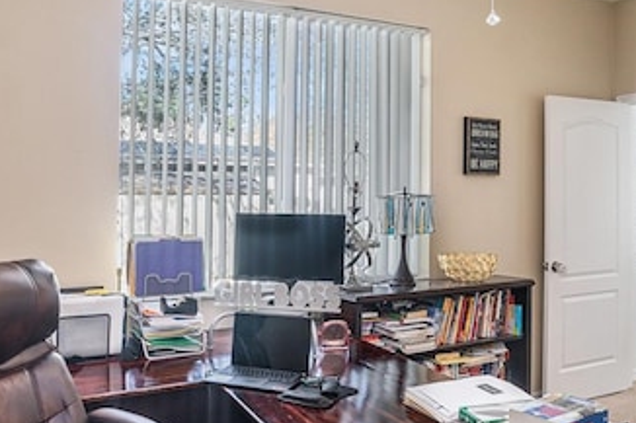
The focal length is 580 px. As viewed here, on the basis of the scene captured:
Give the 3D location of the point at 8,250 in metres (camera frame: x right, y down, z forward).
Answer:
(-1.35, 0.17, 2.56)

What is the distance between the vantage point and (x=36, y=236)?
2.61 meters

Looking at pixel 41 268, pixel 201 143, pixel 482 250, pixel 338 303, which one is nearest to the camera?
pixel 41 268

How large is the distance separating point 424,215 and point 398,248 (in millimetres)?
299

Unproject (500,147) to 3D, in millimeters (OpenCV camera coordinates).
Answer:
(1186, -419, 3780)

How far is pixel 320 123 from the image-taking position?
3.22 metres

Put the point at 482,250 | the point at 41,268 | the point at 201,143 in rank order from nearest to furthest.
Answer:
the point at 41,268 → the point at 201,143 → the point at 482,250

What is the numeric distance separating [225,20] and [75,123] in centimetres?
90

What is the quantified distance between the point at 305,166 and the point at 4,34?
1.54m

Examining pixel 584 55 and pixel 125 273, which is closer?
pixel 125 273

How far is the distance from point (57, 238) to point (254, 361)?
114 cm

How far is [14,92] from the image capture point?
2559 mm

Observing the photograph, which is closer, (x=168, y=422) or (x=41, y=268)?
(x=41, y=268)

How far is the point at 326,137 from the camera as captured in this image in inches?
128

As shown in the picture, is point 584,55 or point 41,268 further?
point 584,55

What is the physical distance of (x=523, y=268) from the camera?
3883 mm

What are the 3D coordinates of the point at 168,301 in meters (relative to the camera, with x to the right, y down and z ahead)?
(-0.66, 0.39, 2.57)

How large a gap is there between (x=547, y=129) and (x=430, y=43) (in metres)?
1.01

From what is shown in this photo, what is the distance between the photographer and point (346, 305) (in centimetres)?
282

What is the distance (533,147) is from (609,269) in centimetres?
103

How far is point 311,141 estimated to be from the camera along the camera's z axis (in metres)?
3.19

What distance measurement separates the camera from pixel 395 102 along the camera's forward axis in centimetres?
347

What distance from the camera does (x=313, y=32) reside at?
10.5ft
